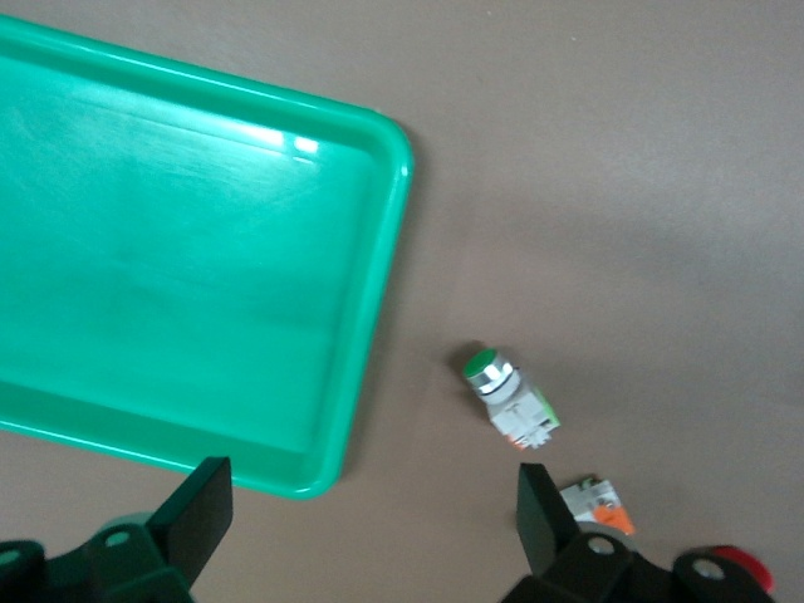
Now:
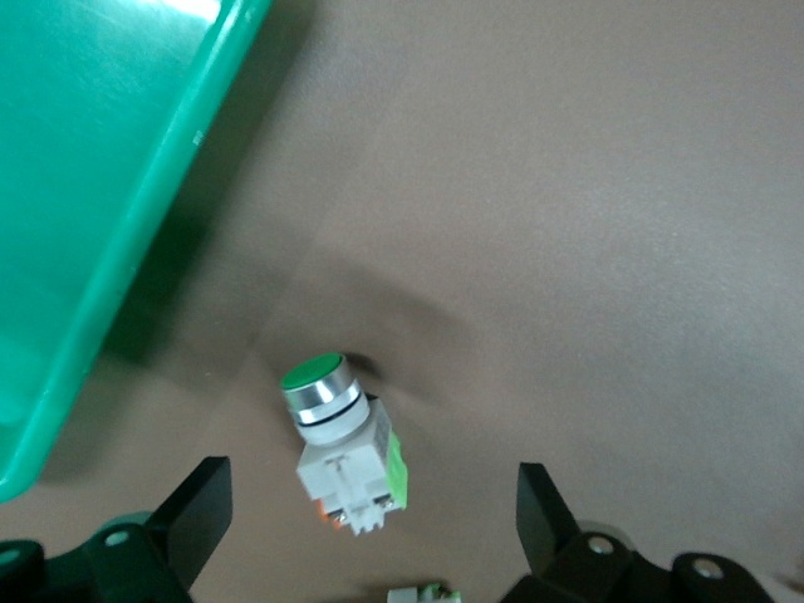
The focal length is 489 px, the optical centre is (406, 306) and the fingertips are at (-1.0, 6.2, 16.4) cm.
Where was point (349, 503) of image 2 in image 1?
[527, 430]
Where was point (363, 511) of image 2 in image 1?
[536, 434]
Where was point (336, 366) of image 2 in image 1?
[493, 357]
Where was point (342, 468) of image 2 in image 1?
[517, 411]
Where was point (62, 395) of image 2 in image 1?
[341, 428]
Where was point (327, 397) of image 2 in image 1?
[494, 376]
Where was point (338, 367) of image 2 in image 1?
[495, 357]
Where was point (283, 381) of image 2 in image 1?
[464, 373]
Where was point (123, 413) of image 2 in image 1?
[368, 425]
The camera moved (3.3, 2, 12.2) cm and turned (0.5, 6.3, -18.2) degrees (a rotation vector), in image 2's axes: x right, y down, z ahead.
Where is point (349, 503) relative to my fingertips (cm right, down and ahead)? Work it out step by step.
In image 1: (527, 430)
Lens distortion: small
Corrected for the turn = (527, 430) rotated by (-0.5, -6.3, 18.2) degrees = (428, 455)
Parallax in x = 428 - 349 = 79 px
Pixels from centre = 428 - 406 = 22 px
Depth = (focal length * move right - pixels from centre * move ahead) / parallax = (489 * 3.3 - 22 * 12.2) / 79 = (1613.7 - 268.4) / 79 = 1345.3 / 79 = 17.0 cm
Right of the camera = (x - centre x) * depth / focal length = (349 - 406) * 17.0 / 489 = -2.0 cm
Down from the camera = (y - centre y) * depth / focal length = (503 - 306) * 17.0 / 489 = 6.8 cm
Offset = (right, down, depth) - fingertips = (-2.0, 6.8, 17.0) - (-1.0, 6.2, 16.4) = (-1.0, 0.6, 0.6) cm
Between the fingers? maybe
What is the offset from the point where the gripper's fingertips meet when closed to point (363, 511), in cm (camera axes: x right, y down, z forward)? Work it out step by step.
In image 1: (536, 434)
Lens distortion: small
Corrected for the turn = (536, 434) rotated by (-0.5, -6.3, 18.2) degrees = (435, 461)
Parallax in x = 435 - 363 = 72 px
Pixels from centre = 435 - 406 = 29 px
Depth = (focal length * move right - pixels from centre * move ahead) / parallax = (489 * 3.3 - 29 * 12.2) / 72 = (1613.7 - 353.8) / 72 = 1259.9 / 72 = 17.5 cm
Right of the camera = (x - centre x) * depth / focal length = (363 - 406) * 17.5 / 489 = -1.5 cm
Down from the camera = (y - centre y) * depth / focal length = (511 - 306) * 17.5 / 489 = 7.3 cm
Offset = (right, down, depth) - fingertips = (-1.5, 7.3, 17.5) - (-1.0, 6.2, 16.4) = (-0.5, 1.1, 1.1) cm
Between the fingers? maybe
